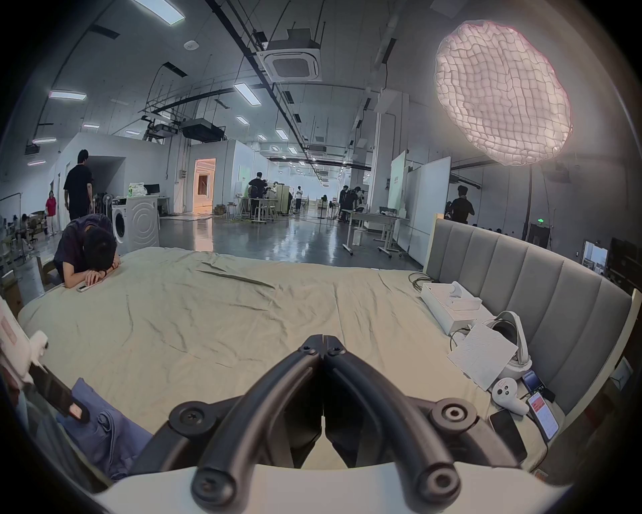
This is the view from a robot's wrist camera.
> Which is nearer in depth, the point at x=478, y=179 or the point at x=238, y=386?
the point at x=238, y=386
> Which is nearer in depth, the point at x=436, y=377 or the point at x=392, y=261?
the point at x=436, y=377
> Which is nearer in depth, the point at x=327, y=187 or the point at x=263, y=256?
the point at x=263, y=256
